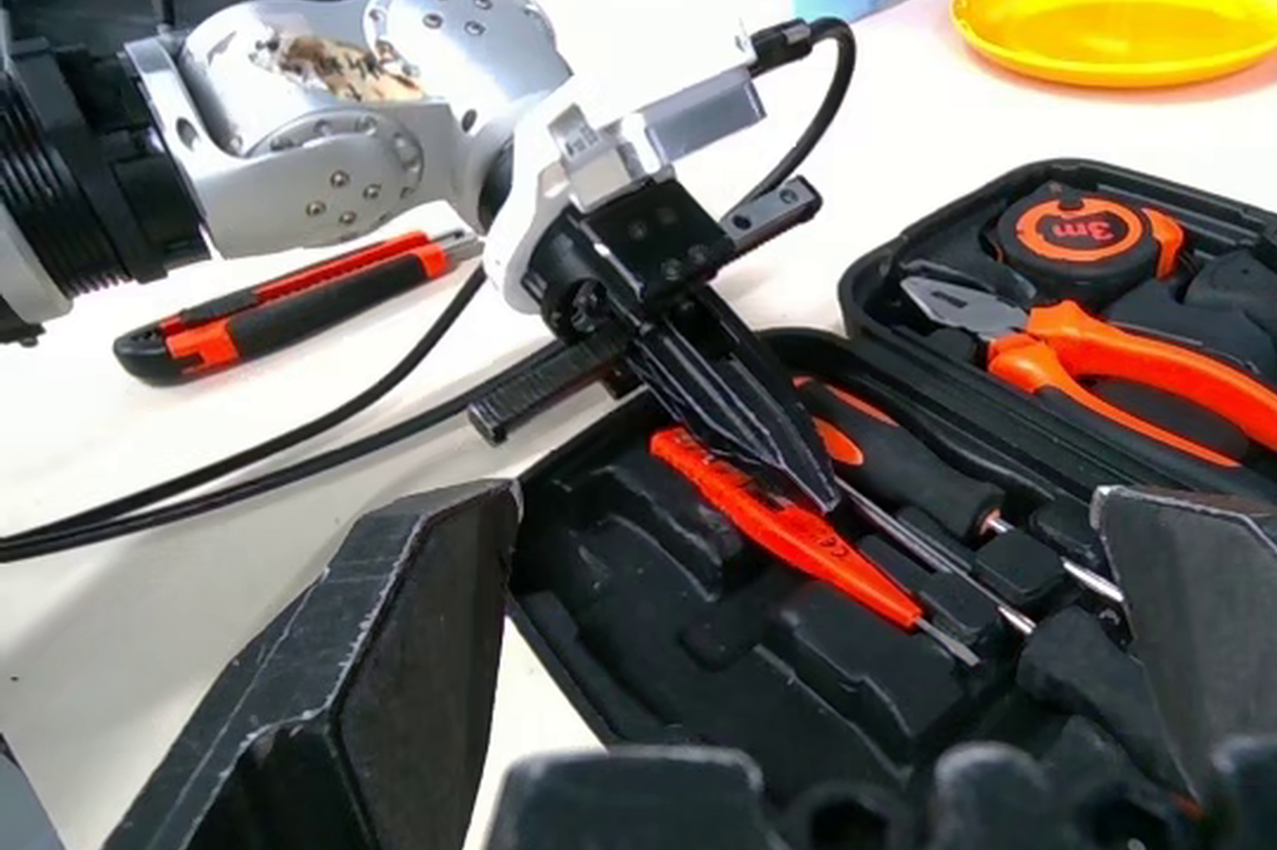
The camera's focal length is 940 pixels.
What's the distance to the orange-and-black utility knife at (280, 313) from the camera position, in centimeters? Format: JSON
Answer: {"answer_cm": 38.2}
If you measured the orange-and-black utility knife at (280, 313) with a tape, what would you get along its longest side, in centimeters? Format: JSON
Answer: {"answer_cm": 14.5}
